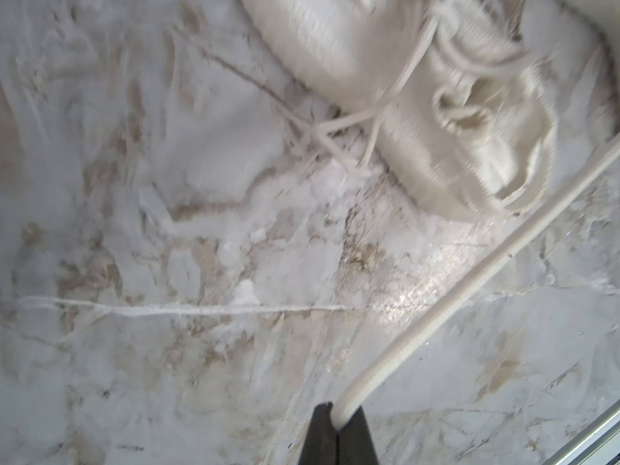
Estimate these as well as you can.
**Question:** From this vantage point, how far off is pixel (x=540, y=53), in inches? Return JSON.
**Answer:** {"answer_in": 7.7}

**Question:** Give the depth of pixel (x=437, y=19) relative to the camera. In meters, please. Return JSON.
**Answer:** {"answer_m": 0.127}

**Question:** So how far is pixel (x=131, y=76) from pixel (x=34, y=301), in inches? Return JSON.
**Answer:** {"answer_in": 5.5}

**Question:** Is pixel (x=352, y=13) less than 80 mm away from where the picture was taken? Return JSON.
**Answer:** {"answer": false}

